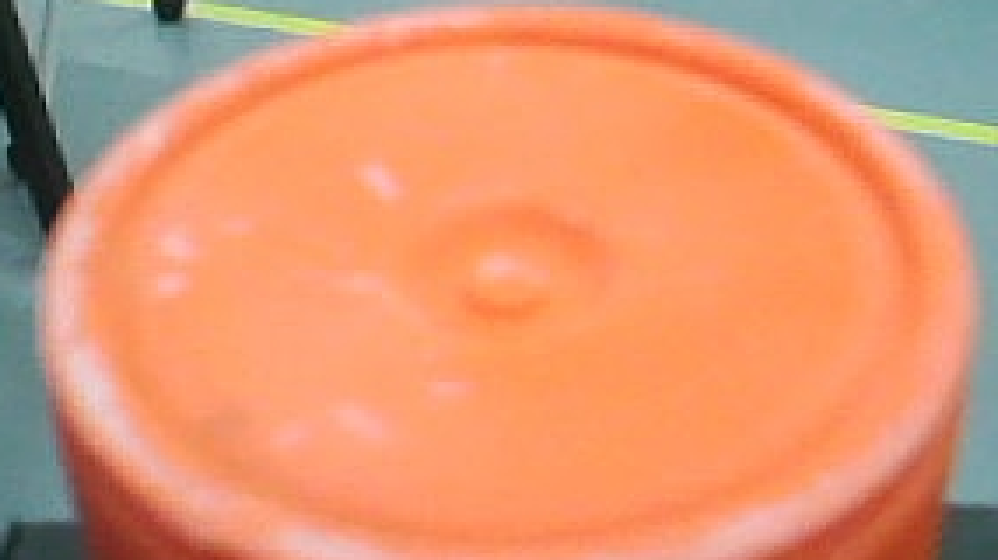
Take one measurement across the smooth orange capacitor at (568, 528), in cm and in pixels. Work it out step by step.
True size ≈ 3.8 cm
Opposite edges: (85, 528), (940, 528)
Apparent size = 940 − 85 = 855 px
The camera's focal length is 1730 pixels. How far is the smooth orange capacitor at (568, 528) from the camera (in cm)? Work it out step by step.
Depth = focal length × true size ÷ apparent size = 1730 × 3.8 ÷ 855 = 7.7 cm
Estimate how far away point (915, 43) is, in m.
2.578
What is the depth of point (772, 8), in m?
2.676
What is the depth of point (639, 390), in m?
0.075
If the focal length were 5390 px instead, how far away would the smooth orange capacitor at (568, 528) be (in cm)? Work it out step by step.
Depth = focal length × true size ÷ apparent size = 5390 × 3.8 ÷ 855 = 24.0 cm
